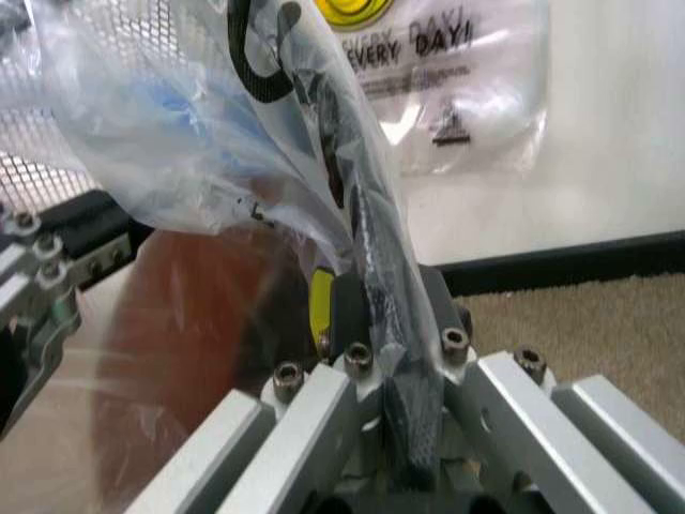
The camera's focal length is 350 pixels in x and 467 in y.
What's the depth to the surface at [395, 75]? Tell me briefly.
35.9 cm from the camera.
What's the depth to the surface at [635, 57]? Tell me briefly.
33.6 cm from the camera.
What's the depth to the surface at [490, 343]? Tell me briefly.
47.8 cm from the camera.
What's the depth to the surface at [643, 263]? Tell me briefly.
44.0 cm from the camera.
